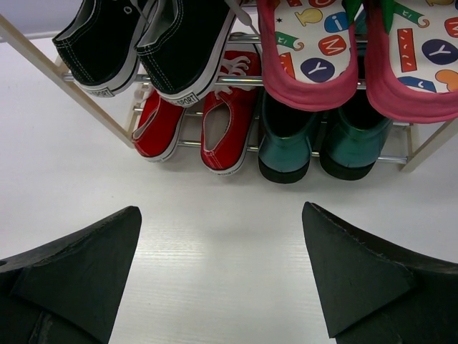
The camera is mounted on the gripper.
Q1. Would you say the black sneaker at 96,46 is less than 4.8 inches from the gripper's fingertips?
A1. Nope.

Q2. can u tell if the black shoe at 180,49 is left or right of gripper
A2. Left.

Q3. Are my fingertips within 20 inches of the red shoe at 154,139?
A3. Yep.

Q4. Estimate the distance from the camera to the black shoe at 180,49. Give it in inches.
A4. Approximately 9.3 inches.

